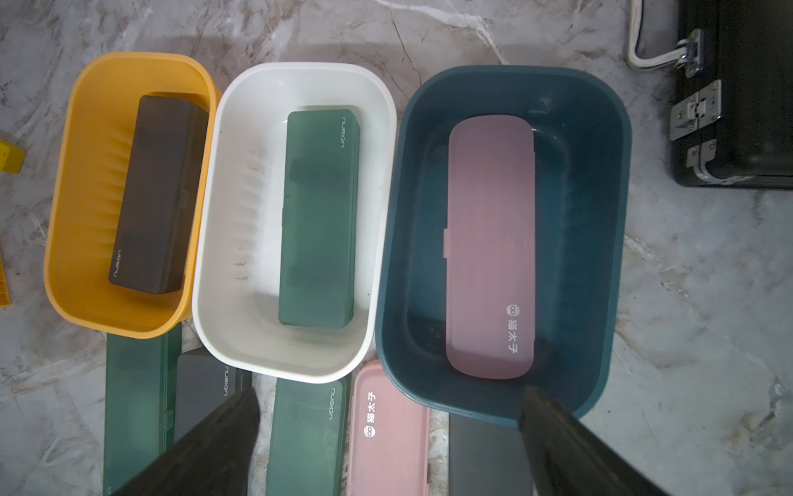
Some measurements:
Input: closer to the fingers: the white bin seen at (243, 335) or the yellow bin seen at (105, 307)
Output: white bin
Input: Distance between end-effector fingertips and the blue bin seen at (574, 110)? [cm] Number only.
Output: 24.6
Input: am i left of the pink case seen at (488, 234)
Output: yep
Input: If the gripper moves 7 centimeters in the direction it points, is it still short of the pink case seen at (488, 234), or not?
Output: yep
